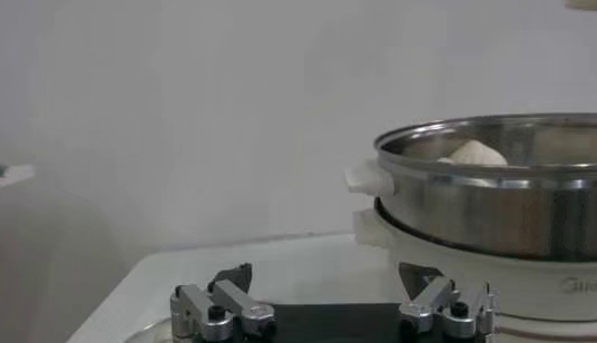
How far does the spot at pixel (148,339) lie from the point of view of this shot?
Maybe 46.1 cm.
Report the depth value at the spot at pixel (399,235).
It's roughly 35.1 cm from the lens.
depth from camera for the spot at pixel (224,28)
About 63.4 cm from the camera.
